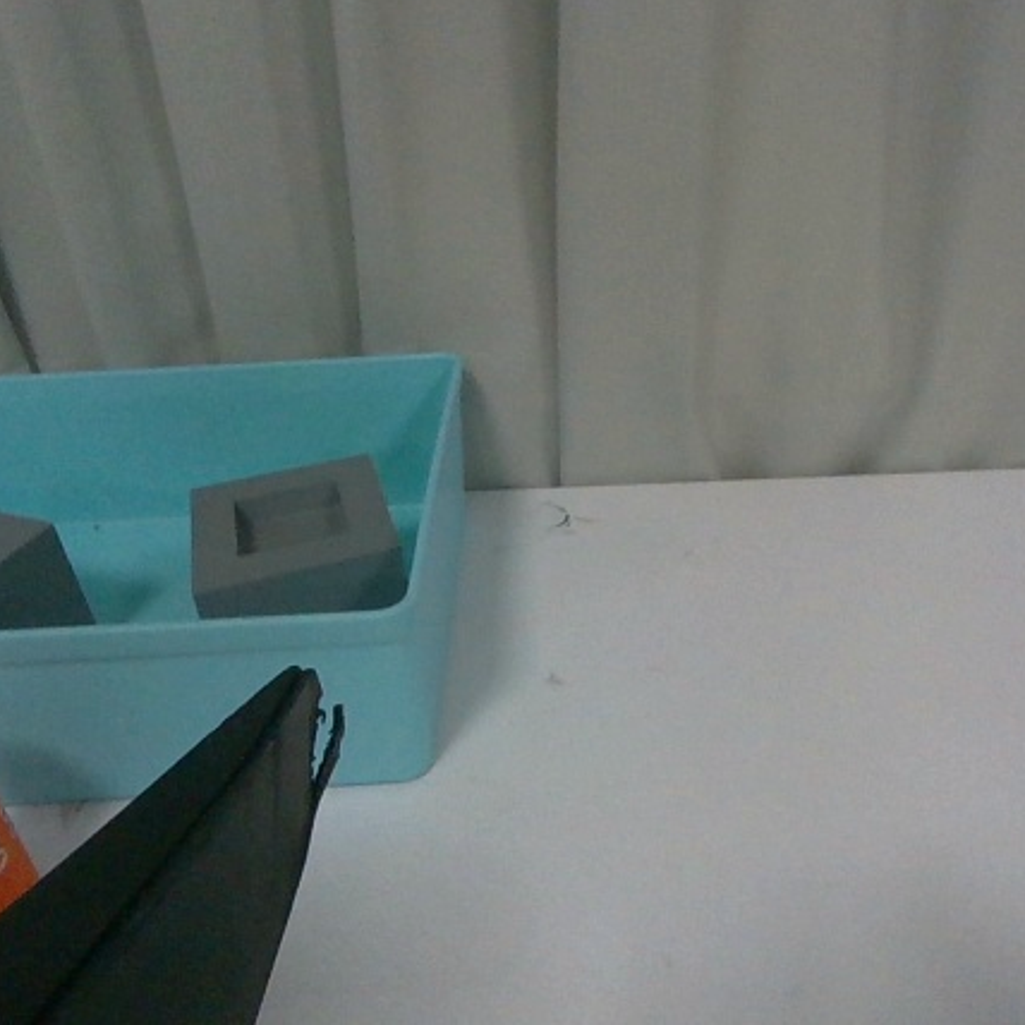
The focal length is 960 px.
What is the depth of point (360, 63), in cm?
46.0
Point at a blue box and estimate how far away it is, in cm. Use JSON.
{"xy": [70, 712], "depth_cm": 37.6}
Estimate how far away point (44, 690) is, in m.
0.37
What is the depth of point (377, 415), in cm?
56.7
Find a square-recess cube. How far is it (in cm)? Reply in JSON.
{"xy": [305, 540], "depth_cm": 44.6}
